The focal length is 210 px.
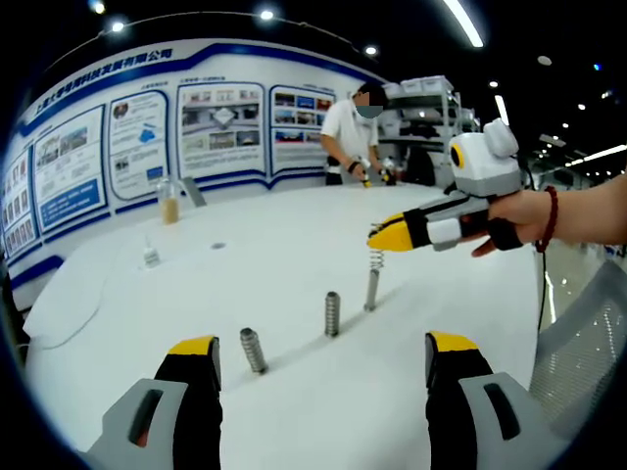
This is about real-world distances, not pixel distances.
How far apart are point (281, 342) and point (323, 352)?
0.049m

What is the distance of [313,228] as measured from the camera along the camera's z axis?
1.837 feet

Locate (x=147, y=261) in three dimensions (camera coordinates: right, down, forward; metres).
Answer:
(-0.367, 0.047, 0.332)

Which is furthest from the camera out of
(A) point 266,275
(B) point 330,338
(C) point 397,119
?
(C) point 397,119

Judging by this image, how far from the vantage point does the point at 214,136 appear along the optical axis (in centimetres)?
171.5

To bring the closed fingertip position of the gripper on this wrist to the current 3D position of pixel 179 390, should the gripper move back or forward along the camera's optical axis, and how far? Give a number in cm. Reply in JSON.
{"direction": "back", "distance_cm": 6.6}

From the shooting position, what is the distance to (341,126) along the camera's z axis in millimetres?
1318

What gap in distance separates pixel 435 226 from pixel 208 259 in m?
0.409

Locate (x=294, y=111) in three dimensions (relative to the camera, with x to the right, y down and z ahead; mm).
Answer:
(-288, -1532, 2124)

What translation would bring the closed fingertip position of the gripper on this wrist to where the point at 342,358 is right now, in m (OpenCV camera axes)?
(0.021, 0.064, 0.073)

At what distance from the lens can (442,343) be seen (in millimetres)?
83

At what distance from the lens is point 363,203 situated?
2.816 ft

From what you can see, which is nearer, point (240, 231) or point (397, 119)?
point (240, 231)

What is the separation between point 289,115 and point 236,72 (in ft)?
2.727

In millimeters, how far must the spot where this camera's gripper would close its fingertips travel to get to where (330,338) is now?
114

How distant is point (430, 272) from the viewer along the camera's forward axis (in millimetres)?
334

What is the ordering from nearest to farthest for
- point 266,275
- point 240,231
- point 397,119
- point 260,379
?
1. point 260,379
2. point 266,275
3. point 240,231
4. point 397,119

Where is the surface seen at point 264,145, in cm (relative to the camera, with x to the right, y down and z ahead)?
(-60.4, -104.5, 207.7)

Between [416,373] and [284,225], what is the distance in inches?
19.93

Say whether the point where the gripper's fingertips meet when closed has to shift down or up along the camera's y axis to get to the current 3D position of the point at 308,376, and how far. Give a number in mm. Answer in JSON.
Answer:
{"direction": "down", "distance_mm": 73}

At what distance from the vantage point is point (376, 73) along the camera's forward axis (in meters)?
2.598

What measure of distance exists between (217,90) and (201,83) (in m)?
0.200

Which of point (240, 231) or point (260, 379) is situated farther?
point (240, 231)

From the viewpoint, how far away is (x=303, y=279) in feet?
1.087

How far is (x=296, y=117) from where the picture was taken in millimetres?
2168

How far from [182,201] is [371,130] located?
6.140 feet

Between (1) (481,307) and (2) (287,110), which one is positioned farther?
(2) (287,110)
